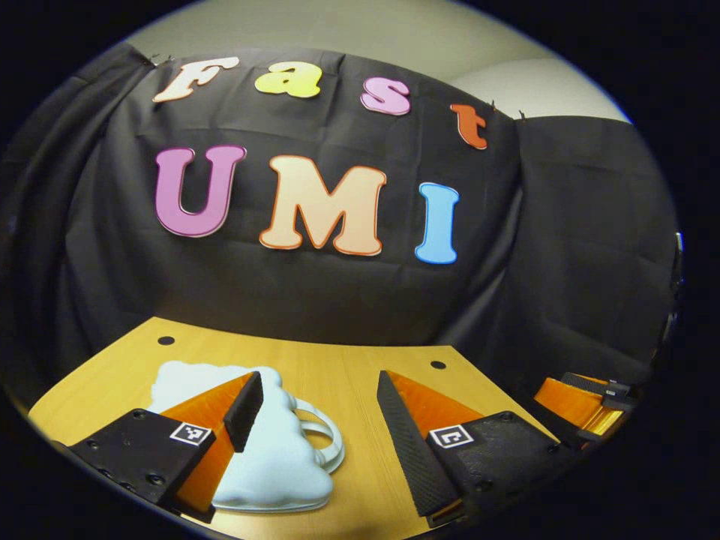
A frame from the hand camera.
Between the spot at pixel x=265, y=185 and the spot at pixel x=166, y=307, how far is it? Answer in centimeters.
54.9 cm
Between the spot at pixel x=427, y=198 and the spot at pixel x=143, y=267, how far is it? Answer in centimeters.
94.2 cm
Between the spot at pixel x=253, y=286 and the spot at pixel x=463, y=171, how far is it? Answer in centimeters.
80.1 cm
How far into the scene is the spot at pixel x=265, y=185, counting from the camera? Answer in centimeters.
57.8 cm
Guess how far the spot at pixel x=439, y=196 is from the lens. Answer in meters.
0.706 m
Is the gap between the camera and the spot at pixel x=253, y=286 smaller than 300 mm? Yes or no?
no
